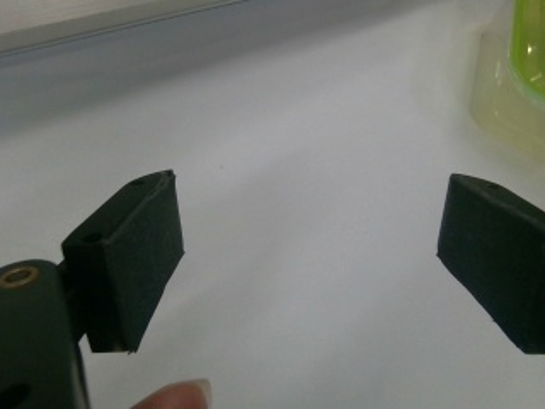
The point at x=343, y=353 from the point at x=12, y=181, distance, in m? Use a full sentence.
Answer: The vector from the point at x=343, y=353 to the point at x=12, y=181 has a length of 0.165 metres.
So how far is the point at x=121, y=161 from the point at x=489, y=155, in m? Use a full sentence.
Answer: Measured in 3D, the distance from the point at x=121, y=161 to the point at x=489, y=155 is 0.235 metres.
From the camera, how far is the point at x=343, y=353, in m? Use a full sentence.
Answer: From where the picture was taken, the point at x=343, y=353 is about 0.168 metres away.
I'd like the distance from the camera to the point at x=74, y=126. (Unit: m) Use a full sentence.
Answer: The image puts the point at x=74, y=126 at a depth of 0.181 metres.
